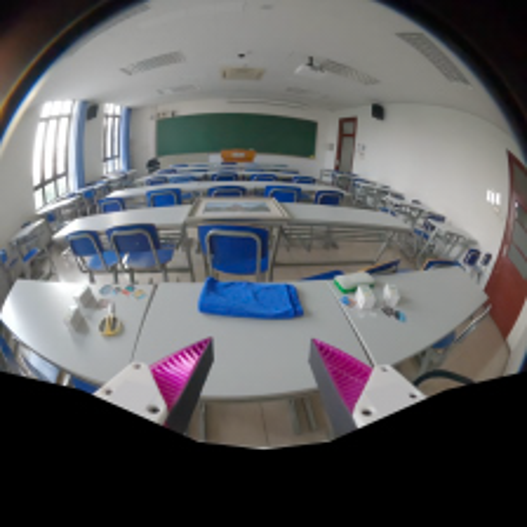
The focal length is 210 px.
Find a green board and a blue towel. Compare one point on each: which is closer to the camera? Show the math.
Green board: pixel (205, 132), depth ≈ 553.7 cm
Blue towel: pixel (227, 299), depth ≈ 59.2 cm
Depths: 59.2 < 553.7
Answer: blue towel
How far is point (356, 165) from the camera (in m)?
5.217
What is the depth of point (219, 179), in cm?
270.2
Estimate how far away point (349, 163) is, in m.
5.620
